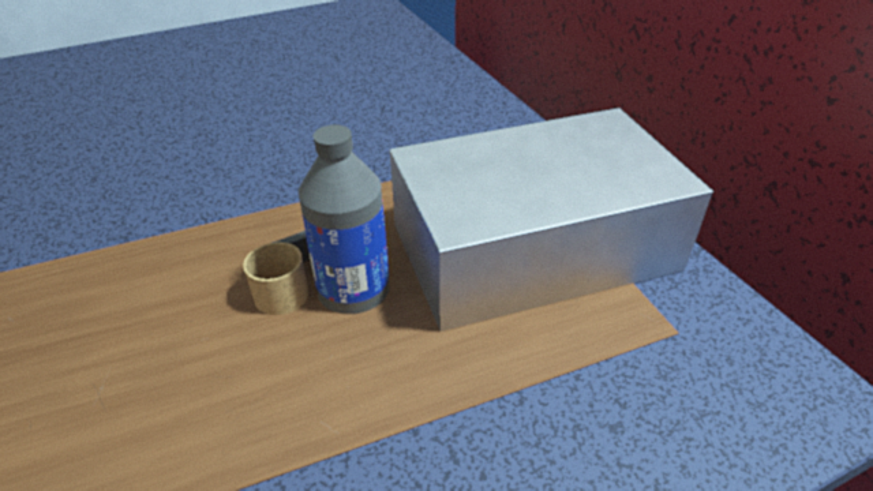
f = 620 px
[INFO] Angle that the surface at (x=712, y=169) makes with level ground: 90 deg
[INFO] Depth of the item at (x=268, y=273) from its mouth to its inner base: 4.2 centimetres
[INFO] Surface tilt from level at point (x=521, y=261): 90 deg
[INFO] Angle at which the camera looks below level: 41 deg
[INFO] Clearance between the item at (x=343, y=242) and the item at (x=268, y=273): 0.8 centimetres
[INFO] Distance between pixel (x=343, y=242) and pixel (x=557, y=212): 18.4 centimetres
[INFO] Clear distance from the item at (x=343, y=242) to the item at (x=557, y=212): 2.8 centimetres
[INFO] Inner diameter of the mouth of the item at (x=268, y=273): 4.8 centimetres
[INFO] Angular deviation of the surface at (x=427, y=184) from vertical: 90 deg
